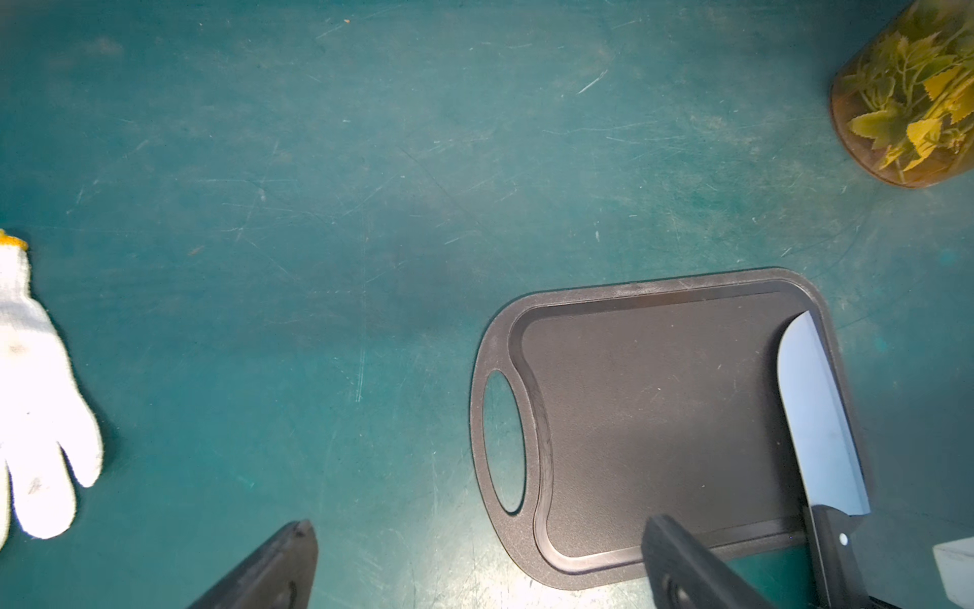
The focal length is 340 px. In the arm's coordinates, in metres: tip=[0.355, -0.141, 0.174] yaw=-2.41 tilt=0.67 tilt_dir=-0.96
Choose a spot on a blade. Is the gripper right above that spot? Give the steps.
Blade: pixel (827, 455)
Where the gripper would land: (462, 439)
Gap right in the image ~ 0.290 m
Gap up in the image ~ -0.016 m
Image right, in the arm's axes = (cos(yaw), sin(yaw)) = (cos(-2.41), sin(-2.41)) = (-0.744, -0.668)
Image up, in the arm's axes = (-sin(yaw), cos(yaw)) = (0.668, -0.744)
Move = gap right * image right + gap up * image up = 0.290 * (-0.744, -0.668) + (-0.016) * (0.668, -0.744) = (-0.226, -0.182) m
Target = tip + move = (0.355, -0.141) + (-0.226, -0.182) = (0.129, -0.323) m
Length of the move = sqrt((-0.226)**2 + (-0.182)**2) = 0.290 m
Lined up (within 0.02 m)? 0.290 >= 0.02, so no
